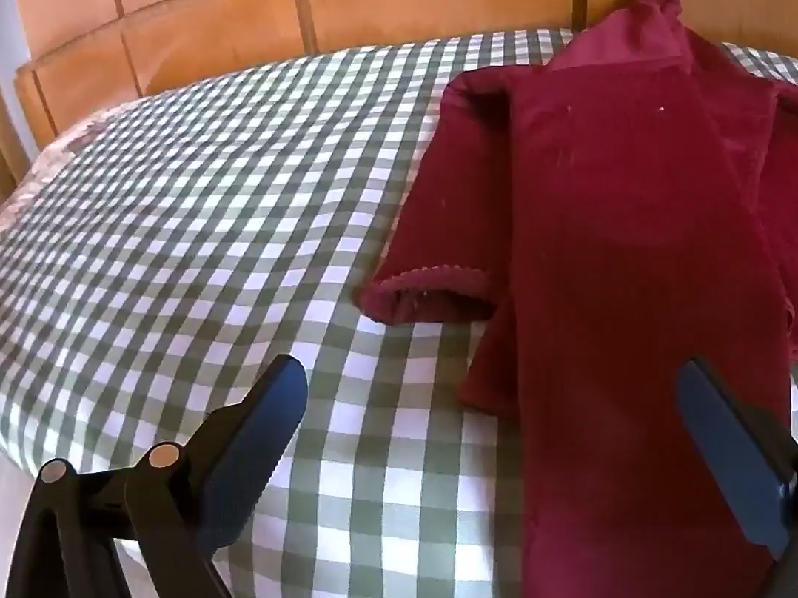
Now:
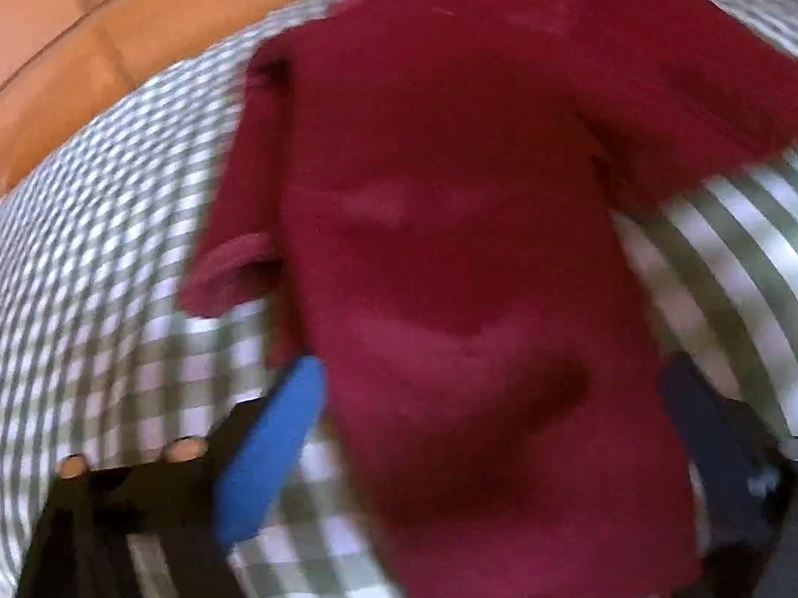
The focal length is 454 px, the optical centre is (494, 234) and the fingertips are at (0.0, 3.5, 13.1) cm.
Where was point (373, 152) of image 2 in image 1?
[586, 226]
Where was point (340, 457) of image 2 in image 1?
[503, 496]
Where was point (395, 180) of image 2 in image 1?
[606, 262]
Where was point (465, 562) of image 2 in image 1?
out of view
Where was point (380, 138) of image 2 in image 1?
[593, 215]
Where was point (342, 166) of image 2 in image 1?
[556, 230]
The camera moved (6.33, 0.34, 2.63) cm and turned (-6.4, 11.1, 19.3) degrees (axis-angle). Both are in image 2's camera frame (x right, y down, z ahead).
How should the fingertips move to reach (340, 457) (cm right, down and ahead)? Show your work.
In image 1: (503, 496)
Lens distortion: too large to triangulate
Depth by eye ≈ 15.7 cm
Right of the camera ≈ -6.1 cm
Down from the camera ≈ 8.9 cm
Offset = (right, down, depth) − fingertips = (-6.1, 8.9, 15.7) − (0.0, 3.5, 13.1) = (-6.1, 5.4, 2.6) cm
Between the fingers? no
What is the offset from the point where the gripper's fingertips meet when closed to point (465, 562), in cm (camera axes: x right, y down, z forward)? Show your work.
In image 1: out of view, so can't triangulate
Depth by eye ≈ 12.1 cm
Right of the camera ≈ -1.0 cm
Down from the camera ≈ 10.9 cm
Offset = (right, down, depth) − fingertips = (-1.0, 10.9, 12.1) − (0.0, 3.5, 13.1) = (-1.0, 7.4, -1.0) cm
Between the fingers? no
